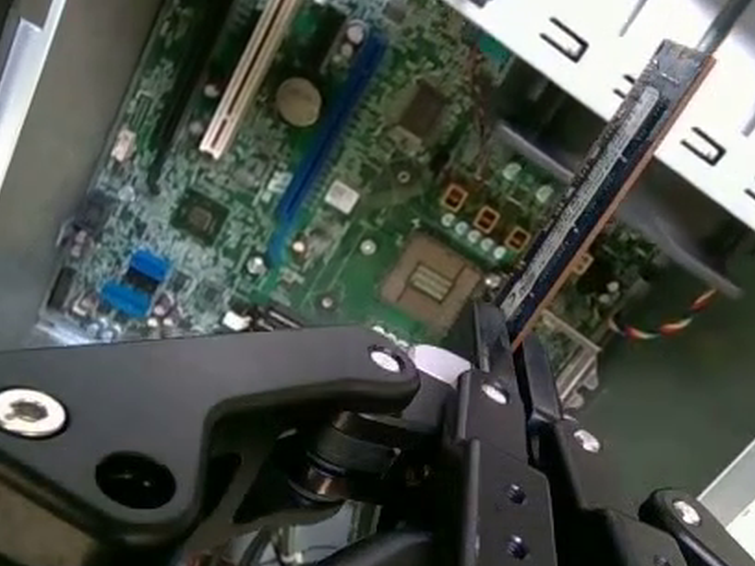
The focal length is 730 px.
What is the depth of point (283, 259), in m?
0.360
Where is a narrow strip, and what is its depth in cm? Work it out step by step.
Pixel: (613, 166)
Endpoints: (507, 327), (690, 48)
Apparent size = sqrt((690 - 507)^2 + (327 - 48)^2) = 334 px
Real size ≈ 6.1 cm
Distance from the camera = focal length * real size / apparent size = 730 * 6.1 / 334 = 13.3 cm
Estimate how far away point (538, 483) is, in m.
0.097
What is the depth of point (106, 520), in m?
0.062
